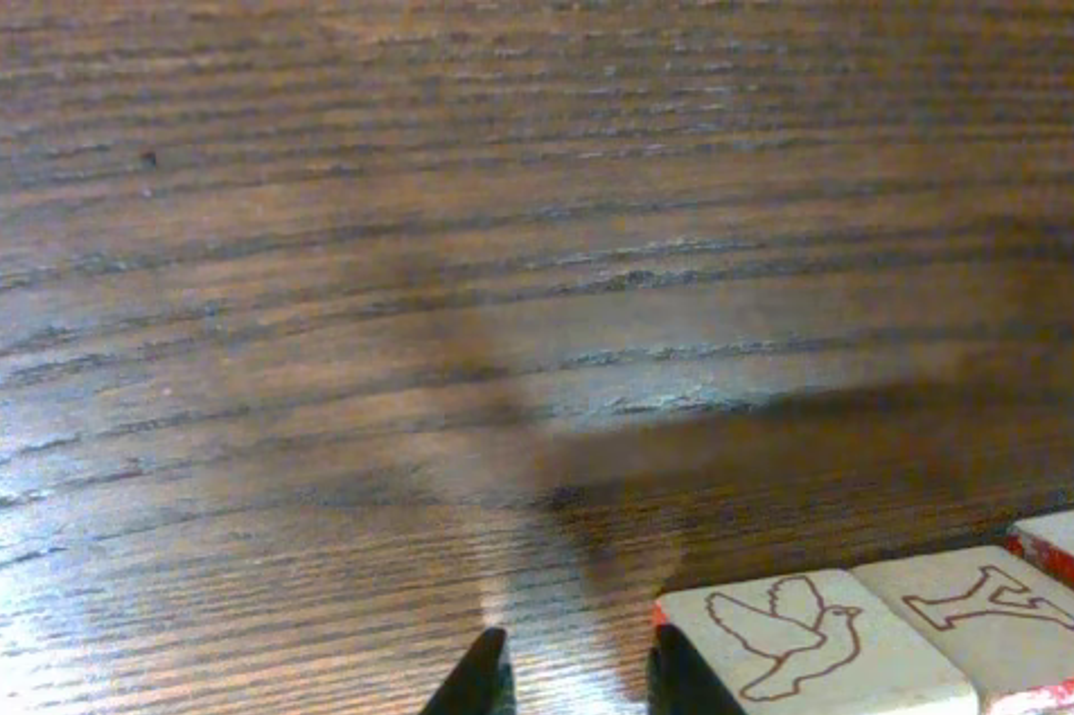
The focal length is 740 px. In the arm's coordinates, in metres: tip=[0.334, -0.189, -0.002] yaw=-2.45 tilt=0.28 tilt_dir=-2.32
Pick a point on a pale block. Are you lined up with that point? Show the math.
Pale block: pixel (856, 698)
Where the gripper would land: (565, 621)
Gap right in the image ~ 0.026 m
Gap up in the image ~ 0.007 m (measured parallel to the ground, though from here the point appears below the landing spot)
Image right, in the arm's axes = (cos(yaw), sin(yaw)) = (cos(-2.45), sin(-2.45)) = (-0.770, -0.638)
Image up, in the arm's axes = (-sin(yaw), cos(yaw)) = (0.638, -0.770)
Move = gap right * image right + gap up * image up = 0.026 * (-0.770, -0.638) + 0.007 * (0.638, -0.770) = (-0.016, -0.022) m
Goal = tip + move = (0.334, -0.189) + (-0.016, -0.022) = (0.318, -0.211) m
Distance to move = sqrt((-0.016)**2 + (-0.022)**2) = 0.027 m
Lined up (within 0.02 m)? 0.027 >= 0.02, so no
